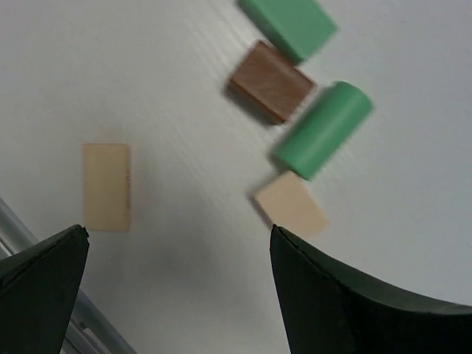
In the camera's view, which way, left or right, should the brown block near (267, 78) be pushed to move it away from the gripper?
right

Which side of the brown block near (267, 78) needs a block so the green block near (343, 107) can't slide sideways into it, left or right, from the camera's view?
right

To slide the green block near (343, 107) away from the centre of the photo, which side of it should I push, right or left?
left

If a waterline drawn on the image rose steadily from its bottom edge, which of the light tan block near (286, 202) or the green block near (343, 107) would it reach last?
the green block

